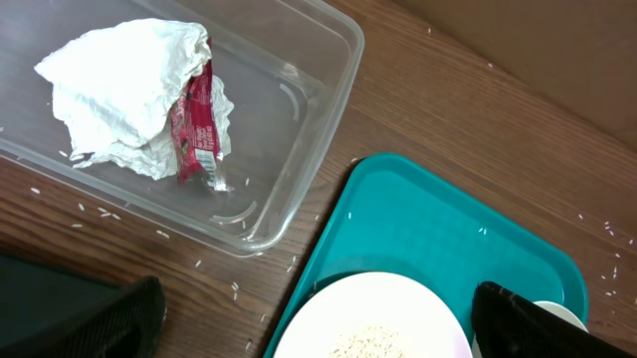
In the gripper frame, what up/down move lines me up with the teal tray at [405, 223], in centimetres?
down by 11.2

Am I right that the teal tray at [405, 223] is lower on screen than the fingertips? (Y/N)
N

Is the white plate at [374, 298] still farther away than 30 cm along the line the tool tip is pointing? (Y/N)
N

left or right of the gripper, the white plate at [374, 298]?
right

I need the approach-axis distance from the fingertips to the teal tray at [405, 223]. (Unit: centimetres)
20.5

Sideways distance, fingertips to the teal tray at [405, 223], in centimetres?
right by 8.8

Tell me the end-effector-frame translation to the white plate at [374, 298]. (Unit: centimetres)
right by 5.0 / down by 15.0 / forward by 14.1

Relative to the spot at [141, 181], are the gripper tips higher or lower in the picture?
lower

